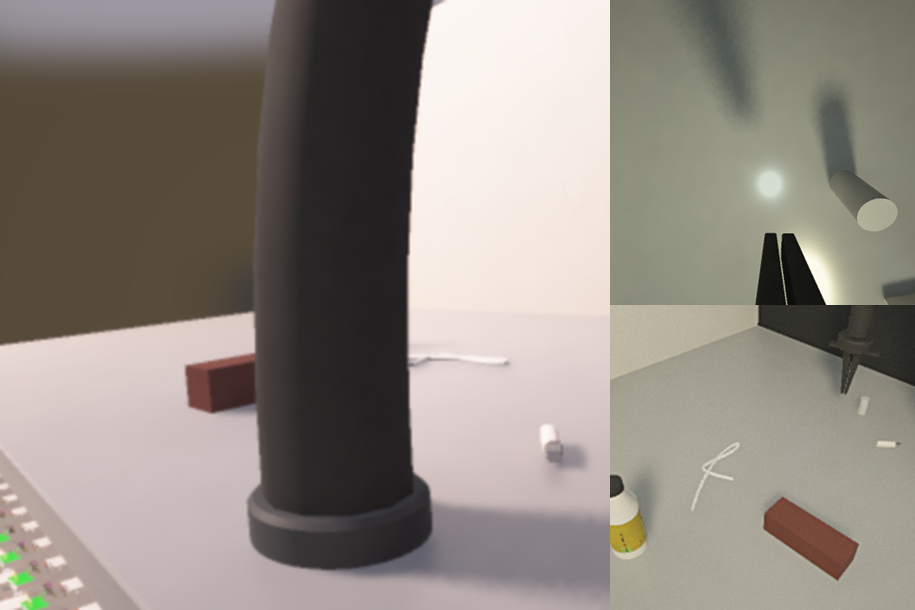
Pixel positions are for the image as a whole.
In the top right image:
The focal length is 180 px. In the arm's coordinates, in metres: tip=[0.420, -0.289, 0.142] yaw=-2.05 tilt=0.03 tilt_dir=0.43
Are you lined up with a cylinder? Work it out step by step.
Cylinder: at (863, 201)
Going straight down, the gripper lands at: (773, 197)
Error right in the picture ~ 0.041 m
Error up in the picture ~ 0.019 m (measured in the arm's xy plane; from this camera angle, the point appears below the landing spot)
Picture right, in the arm's axes = (cos(yaw), sin(yaw)) = (cos(-2.05), sin(-2.05)) = (-0.461, -0.887)
Picture up, in the arm's axes = (-sin(yaw), cos(yaw)) = (0.887, -0.461)
Move = error right * picture right + error up * picture up = 0.041 * (-0.461, -0.887) + 0.019 * (0.887, -0.461) = (-0.002, -0.045) m
Goal = tip + move = (0.420, -0.289) + (-0.002, -0.045) = (0.418, -0.334) m
Distance to move = sqrt((-0.002)**2 + (-0.045)**2) = 0.045 m
Lined up (within 0.02 m)? 0.045 >= 0.02, so no
